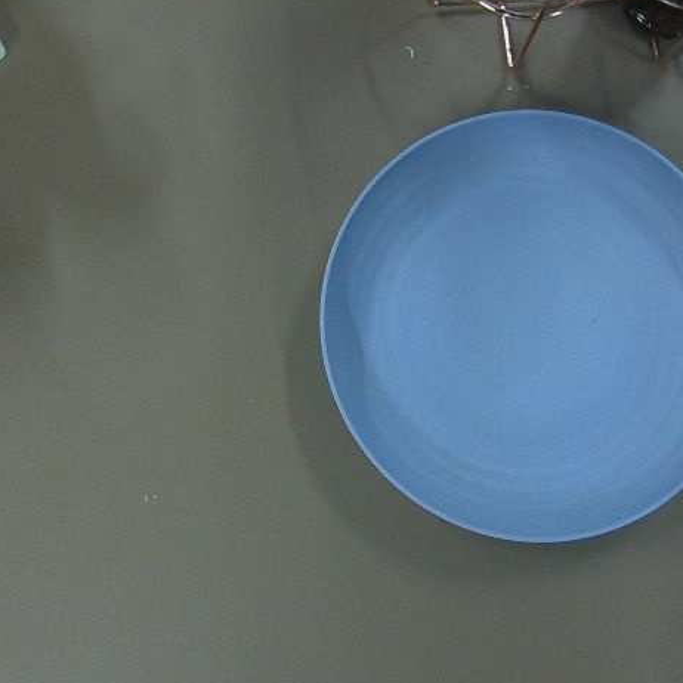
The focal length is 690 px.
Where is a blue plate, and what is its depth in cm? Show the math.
Pixel: (535, 317)
Opposite edges: (535, 111), (535, 540)
Size in pixels = 540 − 111 = 429 px
Physical size ≈ 22.7 cm
Distance = focal length × physical size ÷ size in pixels = 690 × 22.7 ÷ 429 = 36.5 cm
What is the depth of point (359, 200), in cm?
35.5
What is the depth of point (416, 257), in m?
0.380
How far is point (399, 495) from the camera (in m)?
0.369
